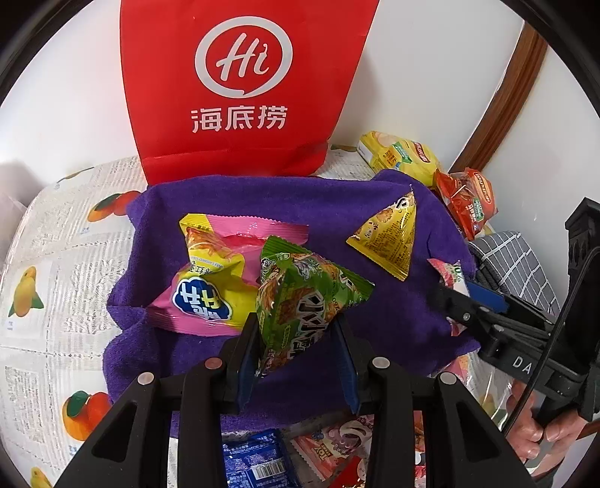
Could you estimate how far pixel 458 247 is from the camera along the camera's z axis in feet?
0.720

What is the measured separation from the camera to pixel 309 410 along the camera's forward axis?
0.377ft

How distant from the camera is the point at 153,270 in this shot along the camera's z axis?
0.522ft

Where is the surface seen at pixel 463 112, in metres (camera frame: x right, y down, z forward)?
(0.382, -0.338, 0.336)

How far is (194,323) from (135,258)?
2.73 inches

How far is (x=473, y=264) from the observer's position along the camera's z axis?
0.197 meters

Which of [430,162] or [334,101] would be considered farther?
[430,162]

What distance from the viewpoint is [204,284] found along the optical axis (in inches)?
4.78

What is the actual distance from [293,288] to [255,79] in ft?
0.618

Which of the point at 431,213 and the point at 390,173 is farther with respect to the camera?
the point at 390,173

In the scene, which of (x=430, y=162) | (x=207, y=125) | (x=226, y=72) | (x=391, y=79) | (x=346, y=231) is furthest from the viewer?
(x=430, y=162)

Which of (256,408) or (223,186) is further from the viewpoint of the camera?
(223,186)

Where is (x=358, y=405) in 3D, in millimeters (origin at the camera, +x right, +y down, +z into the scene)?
(21, 47, 63)

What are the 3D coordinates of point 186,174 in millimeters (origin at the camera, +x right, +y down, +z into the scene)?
(-123, -97, 226)

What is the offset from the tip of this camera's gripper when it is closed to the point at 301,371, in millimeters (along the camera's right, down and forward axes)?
(5, 45, 23)

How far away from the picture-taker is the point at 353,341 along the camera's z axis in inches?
3.49

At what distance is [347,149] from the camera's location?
1.208 feet

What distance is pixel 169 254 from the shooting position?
7.00 inches

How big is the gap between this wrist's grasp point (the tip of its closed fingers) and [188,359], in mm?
86

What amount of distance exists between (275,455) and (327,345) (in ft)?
0.301

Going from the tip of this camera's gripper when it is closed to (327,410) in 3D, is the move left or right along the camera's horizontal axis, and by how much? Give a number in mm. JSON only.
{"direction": "right", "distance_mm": 20}

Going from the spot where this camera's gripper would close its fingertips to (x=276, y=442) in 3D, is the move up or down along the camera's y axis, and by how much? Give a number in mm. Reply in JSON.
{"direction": "down", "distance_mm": 83}

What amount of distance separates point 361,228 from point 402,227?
4.4cm

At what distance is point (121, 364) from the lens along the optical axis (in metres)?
0.098

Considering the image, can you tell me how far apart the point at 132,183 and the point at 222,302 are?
0.793ft

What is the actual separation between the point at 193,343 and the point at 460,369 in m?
0.189

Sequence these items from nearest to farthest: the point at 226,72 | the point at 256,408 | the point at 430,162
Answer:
the point at 256,408, the point at 226,72, the point at 430,162
